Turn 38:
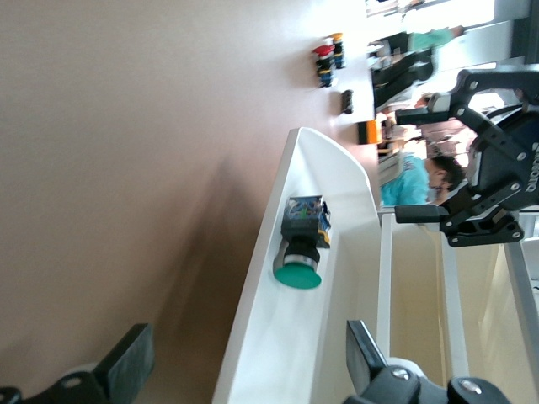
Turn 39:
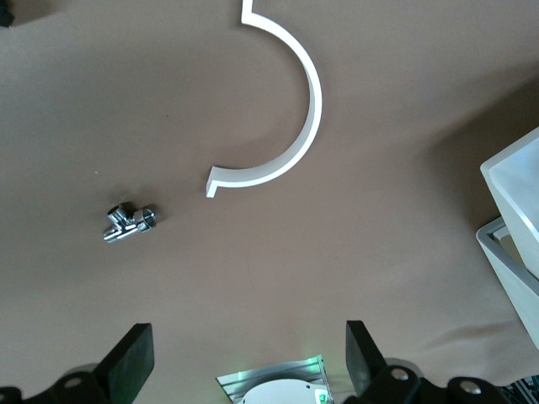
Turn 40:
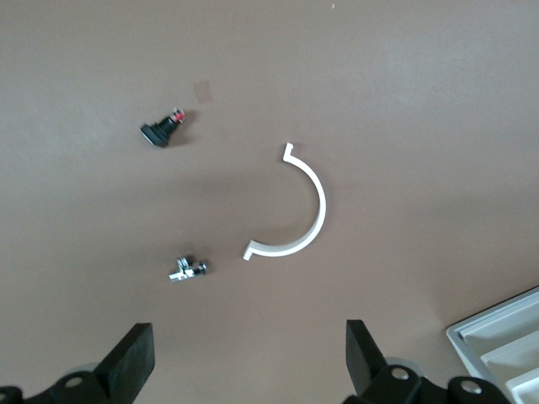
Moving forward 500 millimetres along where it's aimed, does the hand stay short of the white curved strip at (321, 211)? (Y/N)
N.
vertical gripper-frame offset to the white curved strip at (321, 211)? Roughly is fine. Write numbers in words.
Up: twenty-four millimetres.
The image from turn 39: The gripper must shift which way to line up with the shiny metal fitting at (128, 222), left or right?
Left.
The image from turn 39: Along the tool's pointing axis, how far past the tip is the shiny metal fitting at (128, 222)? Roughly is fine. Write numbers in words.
One hundred ninety-six millimetres.
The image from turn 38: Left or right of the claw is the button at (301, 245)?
Right.
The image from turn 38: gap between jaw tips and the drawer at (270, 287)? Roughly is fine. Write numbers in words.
One hundred four millimetres.
